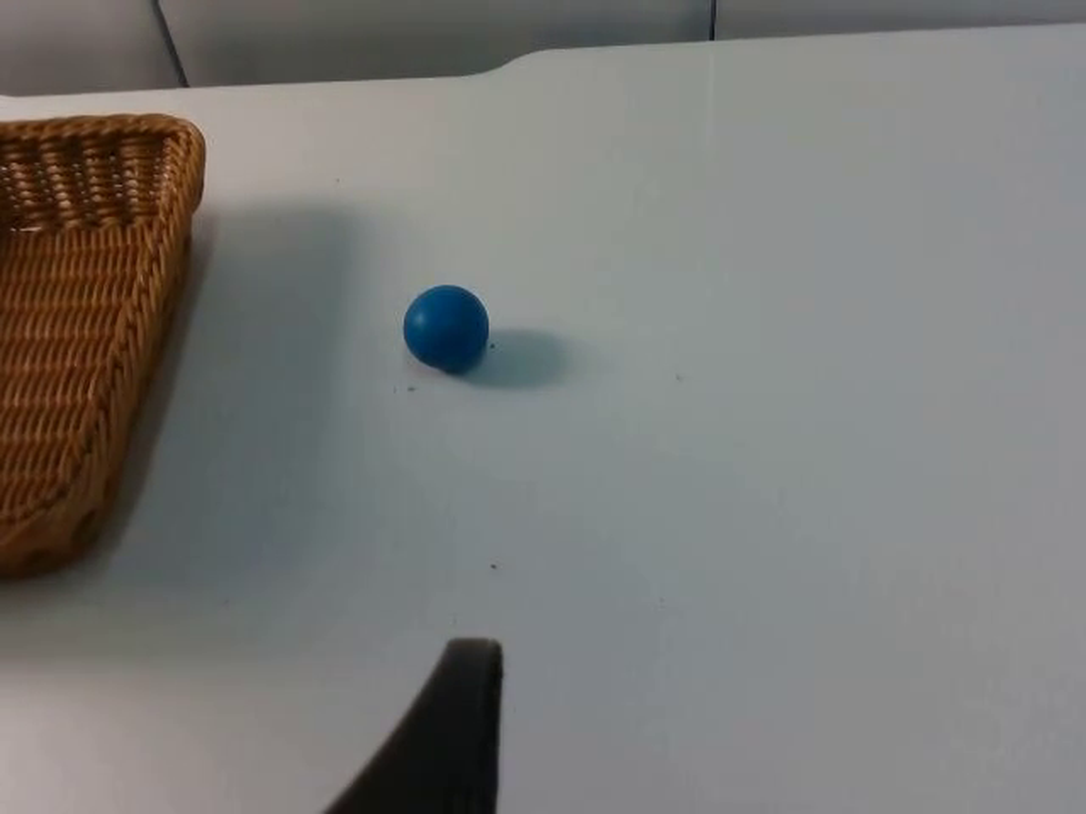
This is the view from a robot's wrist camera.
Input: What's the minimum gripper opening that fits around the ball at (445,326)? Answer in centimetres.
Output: The ball at (445,326) measures 4.4 centimetres across.
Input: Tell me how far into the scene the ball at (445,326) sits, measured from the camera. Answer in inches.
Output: The camera sees the ball at (445,326) at a depth of 19.9 inches.
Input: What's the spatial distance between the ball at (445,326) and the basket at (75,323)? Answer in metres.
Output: distance from the ball at (445,326) to the basket at (75,323) is roughly 0.216 metres
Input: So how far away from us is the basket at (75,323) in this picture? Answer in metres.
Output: Relative to the camera, the basket at (75,323) sits at a depth of 0.569 metres.
